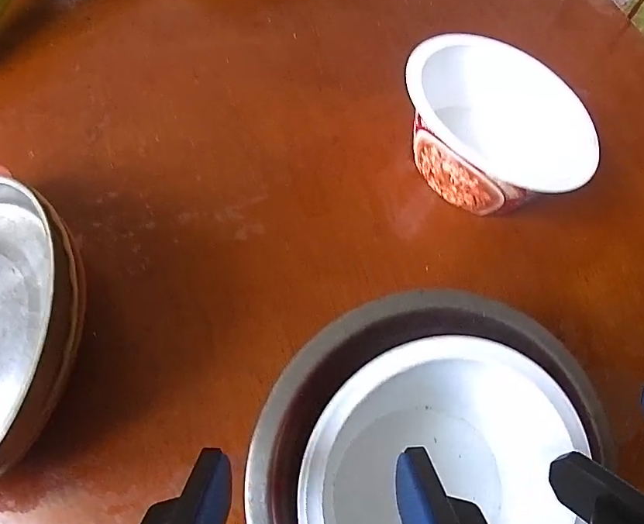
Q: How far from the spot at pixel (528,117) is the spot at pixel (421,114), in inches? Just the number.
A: 4
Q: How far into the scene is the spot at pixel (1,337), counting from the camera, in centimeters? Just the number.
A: 16
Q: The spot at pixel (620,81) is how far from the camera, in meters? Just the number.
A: 0.34
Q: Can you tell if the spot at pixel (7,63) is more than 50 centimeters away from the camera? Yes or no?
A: No.
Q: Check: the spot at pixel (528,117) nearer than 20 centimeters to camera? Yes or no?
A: No.
